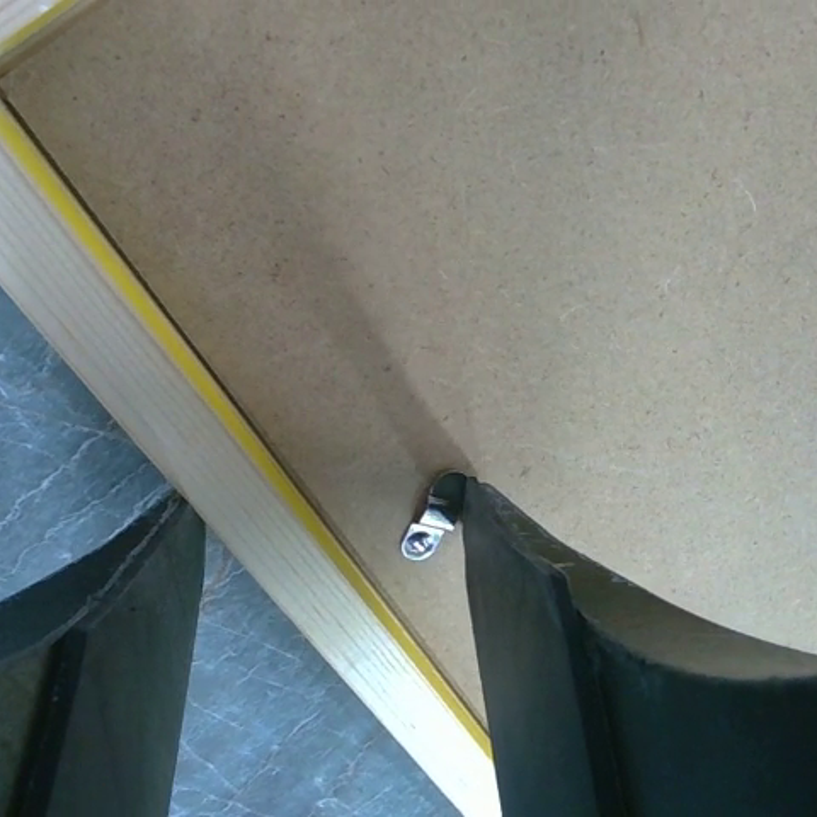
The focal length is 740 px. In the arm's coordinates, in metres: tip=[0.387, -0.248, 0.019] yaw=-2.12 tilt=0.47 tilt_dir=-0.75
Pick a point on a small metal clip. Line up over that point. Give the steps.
Small metal clip: at (441, 511)
Going straight down, the gripper lands at: (333, 492)
Offset right in the image ≈ 0.023 m
Offset up in the image ≈ -0.005 m
Image right, in the arm's axes = (cos(yaw), sin(yaw)) = (cos(-2.12), sin(-2.12)) = (-0.522, -0.853)
Image up, in the arm's axes = (-sin(yaw), cos(yaw)) = (0.853, -0.522)
Move = offset right × image right + offset up × image up = 0.023 × (-0.522, -0.853) + (-0.005) × (0.853, -0.522) = (-0.016, -0.017) m
Target = tip + move = (0.387, -0.248) + (-0.016, -0.017) = (0.371, -0.265) m
Length of the move = √((-0.016)² + (-0.017)²) = 0.023 m
Already lined up (within 0.02 m)? 0.023 ≥ 0.02, so no
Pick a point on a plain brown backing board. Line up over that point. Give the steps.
Plain brown backing board: at (611, 254)
Going straight down, the gripper lands at: (333, 492)
Offset right in the image ≈ 0.051 m
Offset up in the image ≈ 0.050 m
Image right, in the arm's axes = (cos(yaw), sin(yaw)) = (cos(-2.12), sin(-2.12)) = (-0.522, -0.853)
Image up, in the arm's axes = (-sin(yaw), cos(yaw)) = (0.853, -0.522)
Move = offset right × image right + offset up × image up = 0.051 × (-0.522, -0.853) + 0.050 × (0.853, -0.522) = (0.016, -0.070) m
Target = tip + move = (0.387, -0.248) + (0.016, -0.070) = (0.403, -0.318) m
Length of the move = √(0.016² + (-0.070)²) = 0.072 m
Already lined up (within 0.02 m)? 0.072 ≥ 0.02, so no
